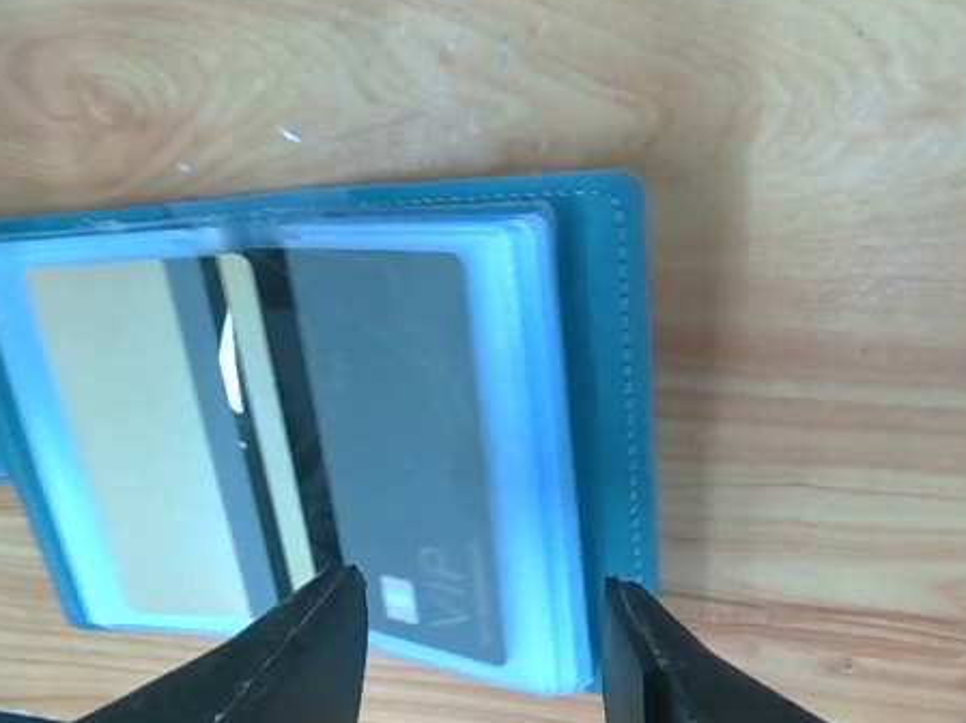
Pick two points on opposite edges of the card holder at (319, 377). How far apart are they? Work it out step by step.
Actual size ≈ 10.0 cm
Edge pixels: (179, 203), (195, 631)
Apparent size = √((195 − 179)² + (631 − 203)²) = 428 px
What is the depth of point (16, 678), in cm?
25.8
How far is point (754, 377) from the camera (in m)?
0.18
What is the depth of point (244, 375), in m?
0.19
